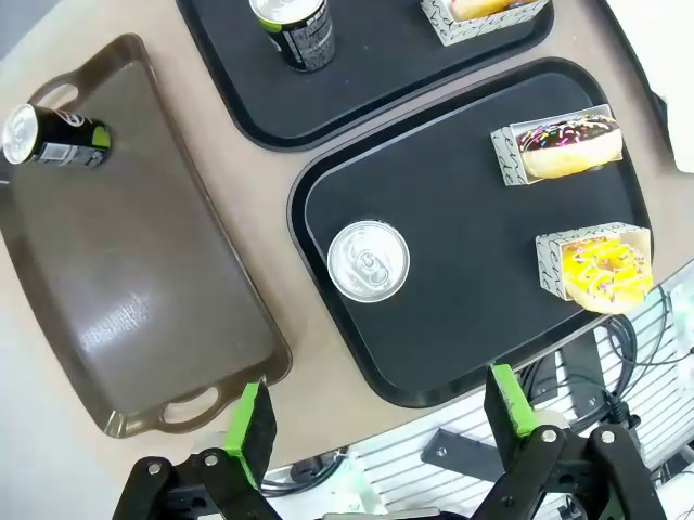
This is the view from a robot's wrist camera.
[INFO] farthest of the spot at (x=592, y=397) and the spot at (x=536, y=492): The spot at (x=592, y=397)
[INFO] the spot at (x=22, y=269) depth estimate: 36 centimetres
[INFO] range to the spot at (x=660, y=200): 35 centimetres
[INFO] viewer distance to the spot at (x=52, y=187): 35 centimetres
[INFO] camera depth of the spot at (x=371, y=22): 31 centimetres
